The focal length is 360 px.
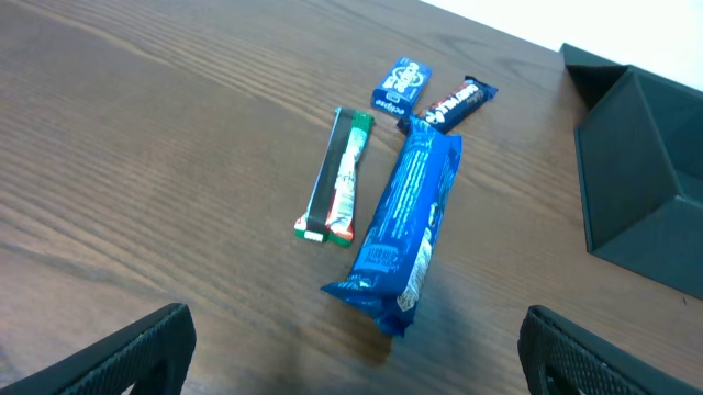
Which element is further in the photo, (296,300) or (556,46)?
(556,46)

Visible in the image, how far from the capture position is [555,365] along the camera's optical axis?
3.13 inches

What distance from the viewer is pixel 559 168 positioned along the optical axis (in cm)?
35.4

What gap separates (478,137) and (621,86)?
5.91 inches

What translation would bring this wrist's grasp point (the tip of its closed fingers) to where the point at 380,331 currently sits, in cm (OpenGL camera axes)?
(1.7, -4.7, -12.0)

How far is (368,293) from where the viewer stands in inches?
7.66

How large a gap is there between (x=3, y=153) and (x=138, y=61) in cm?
13.2

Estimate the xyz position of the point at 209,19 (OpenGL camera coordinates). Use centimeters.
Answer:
(-16.0, 19.7, -38.9)

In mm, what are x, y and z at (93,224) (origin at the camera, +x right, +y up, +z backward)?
(-162, -16, -219)

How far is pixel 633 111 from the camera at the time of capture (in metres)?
0.31

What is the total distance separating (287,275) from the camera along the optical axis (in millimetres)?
225

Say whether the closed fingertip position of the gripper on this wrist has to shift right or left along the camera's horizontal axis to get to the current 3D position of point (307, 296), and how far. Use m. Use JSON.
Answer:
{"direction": "left", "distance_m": 0.028}

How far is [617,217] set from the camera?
28.1cm

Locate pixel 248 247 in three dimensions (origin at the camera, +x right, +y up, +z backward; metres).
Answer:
(-0.068, -0.032, -0.231)

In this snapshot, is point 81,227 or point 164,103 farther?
point 164,103

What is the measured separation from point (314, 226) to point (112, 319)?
0.405 ft

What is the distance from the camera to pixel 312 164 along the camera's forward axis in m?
0.29

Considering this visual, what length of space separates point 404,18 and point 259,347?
1.511ft

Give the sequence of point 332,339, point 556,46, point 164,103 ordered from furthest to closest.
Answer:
point 556,46 > point 164,103 > point 332,339

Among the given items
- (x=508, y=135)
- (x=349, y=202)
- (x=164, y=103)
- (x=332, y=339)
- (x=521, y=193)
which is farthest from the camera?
(x=508, y=135)

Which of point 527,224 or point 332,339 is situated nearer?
point 332,339

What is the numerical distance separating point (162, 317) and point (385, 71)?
1.190 ft

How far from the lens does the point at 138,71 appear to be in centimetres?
31.3

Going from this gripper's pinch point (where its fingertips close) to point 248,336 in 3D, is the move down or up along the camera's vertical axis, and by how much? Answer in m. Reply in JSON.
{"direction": "down", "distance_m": 0.043}

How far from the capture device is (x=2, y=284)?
189 mm

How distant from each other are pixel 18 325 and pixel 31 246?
0.154 feet

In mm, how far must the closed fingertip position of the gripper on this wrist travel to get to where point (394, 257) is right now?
105
